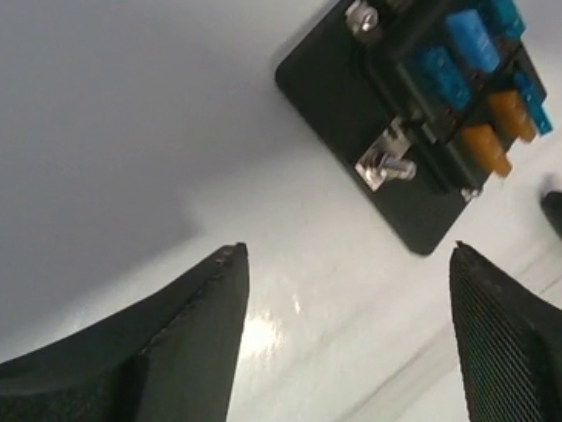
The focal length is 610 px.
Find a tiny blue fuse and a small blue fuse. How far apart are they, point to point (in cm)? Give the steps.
Tiny blue fuse: at (438, 68), depth ≈ 16.7 cm
Small blue fuse: at (499, 11), depth ≈ 17.6 cm
Gap across the image ≈ 2.7 cm
Depth gap = 17.6 - 16.7 = 0.9 cm
Distance = √(gap across the image² + depth gap²) = √(2.7² + 0.9²) = 2.8 cm
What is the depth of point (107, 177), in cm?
14.5
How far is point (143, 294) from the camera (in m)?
0.15
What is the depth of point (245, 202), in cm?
16.8
